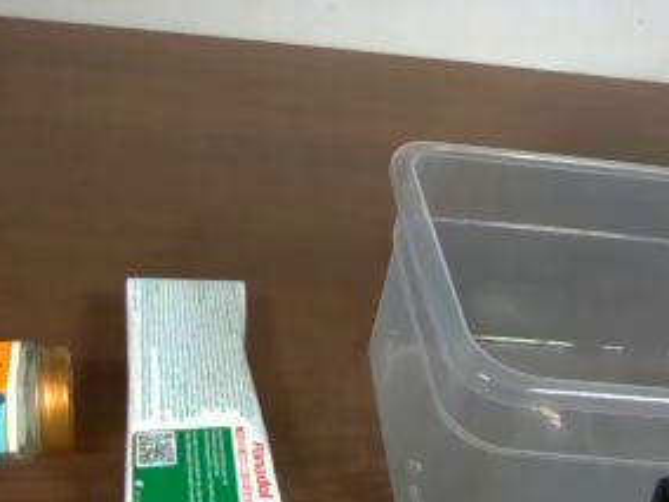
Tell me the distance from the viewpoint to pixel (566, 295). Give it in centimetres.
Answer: ~36.0 cm
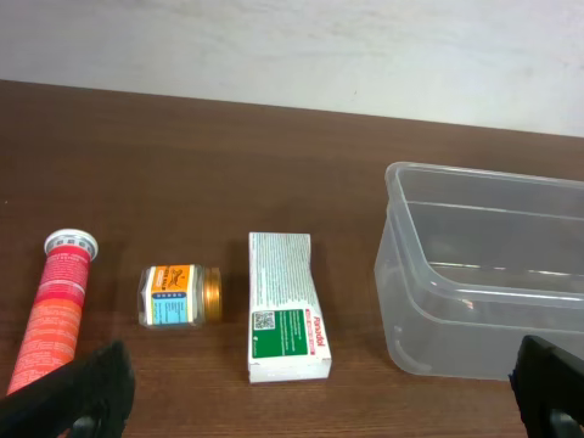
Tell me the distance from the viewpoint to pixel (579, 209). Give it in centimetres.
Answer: ~31.2 cm
